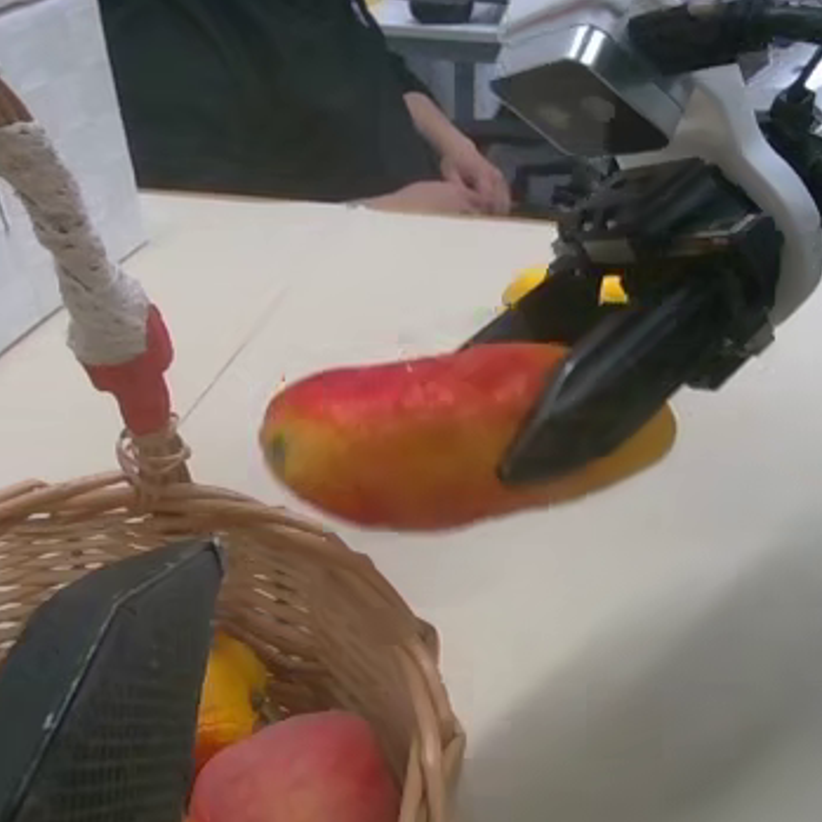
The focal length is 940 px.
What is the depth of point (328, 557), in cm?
26.0
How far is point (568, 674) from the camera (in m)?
0.36
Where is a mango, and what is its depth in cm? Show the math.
Pixel: (396, 446)
Opposite edges: (454, 355), (481, 520)
Size in pixels = sqrt((481 - 454)^2 + (520 - 355)^2) = 167 px
True size: about 4.1 cm
Depth = focal length * true size / size in pixels = 940 * 4.1 / 167 = 23.1 cm
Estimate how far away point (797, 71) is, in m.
0.26
